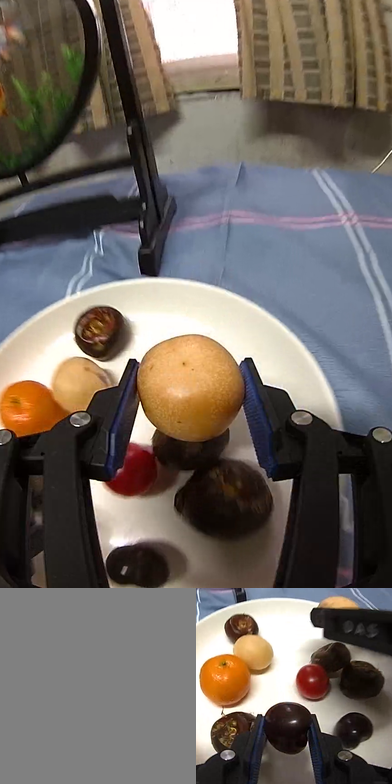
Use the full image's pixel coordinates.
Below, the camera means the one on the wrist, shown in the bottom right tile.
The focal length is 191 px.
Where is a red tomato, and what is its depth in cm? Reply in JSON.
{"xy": [313, 681], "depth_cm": 16.7}
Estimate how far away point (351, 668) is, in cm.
18.2
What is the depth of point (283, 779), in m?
0.129
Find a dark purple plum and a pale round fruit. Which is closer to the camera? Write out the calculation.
Dark purple plum: at (287, 731), depth ≈ 10.3 cm
Pale round fruit: at (254, 652), depth ≈ 18.0 cm
Depths: 10.3 < 18.0
Closer to the camera: dark purple plum
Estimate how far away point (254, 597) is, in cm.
31.1
